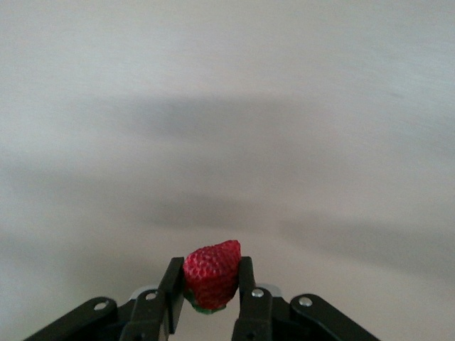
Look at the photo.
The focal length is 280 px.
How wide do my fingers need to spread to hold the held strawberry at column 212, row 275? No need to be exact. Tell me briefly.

Close to 3 cm.

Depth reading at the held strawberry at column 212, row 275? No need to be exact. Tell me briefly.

Roughly 13 cm.

